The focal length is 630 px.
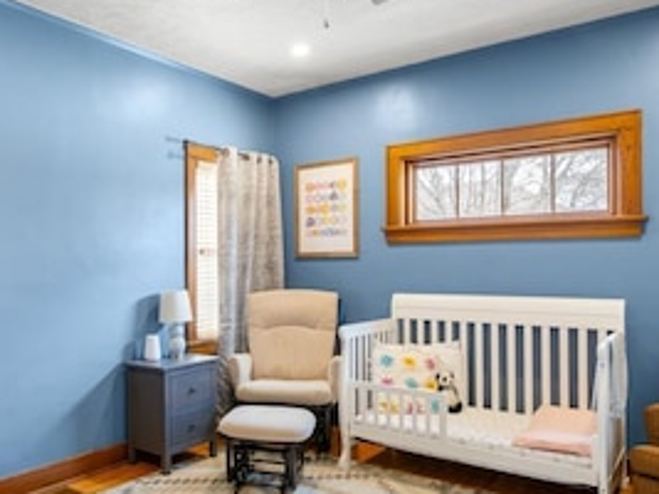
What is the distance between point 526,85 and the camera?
13.4 feet

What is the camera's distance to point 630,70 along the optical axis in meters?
3.83

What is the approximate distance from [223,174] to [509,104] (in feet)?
5.94

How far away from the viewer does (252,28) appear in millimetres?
3664

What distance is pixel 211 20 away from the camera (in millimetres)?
3529

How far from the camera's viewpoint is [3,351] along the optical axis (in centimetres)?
295

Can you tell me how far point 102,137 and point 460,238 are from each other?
7.45 feet

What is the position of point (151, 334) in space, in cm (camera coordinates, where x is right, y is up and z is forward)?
(-113, -56, 382)

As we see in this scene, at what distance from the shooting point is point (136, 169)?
3828 mm

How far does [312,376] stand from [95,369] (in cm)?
144

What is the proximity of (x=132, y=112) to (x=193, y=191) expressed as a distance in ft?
2.27

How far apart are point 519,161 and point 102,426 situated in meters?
2.98

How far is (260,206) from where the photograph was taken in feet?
15.3

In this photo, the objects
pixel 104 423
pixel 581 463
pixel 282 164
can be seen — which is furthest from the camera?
pixel 282 164

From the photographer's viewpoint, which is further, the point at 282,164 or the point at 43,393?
the point at 282,164

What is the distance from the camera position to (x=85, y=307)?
3.43m

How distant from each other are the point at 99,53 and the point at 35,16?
42 centimetres

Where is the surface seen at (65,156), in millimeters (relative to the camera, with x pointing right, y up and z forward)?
(-1463, 489, 3366)

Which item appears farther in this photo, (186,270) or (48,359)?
(186,270)

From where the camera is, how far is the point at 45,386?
10.3ft

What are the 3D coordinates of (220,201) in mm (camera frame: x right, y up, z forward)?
(-781, 297, 4393)

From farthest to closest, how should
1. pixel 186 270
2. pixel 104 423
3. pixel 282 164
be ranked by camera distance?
1. pixel 282 164
2. pixel 186 270
3. pixel 104 423

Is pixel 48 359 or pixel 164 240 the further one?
pixel 164 240
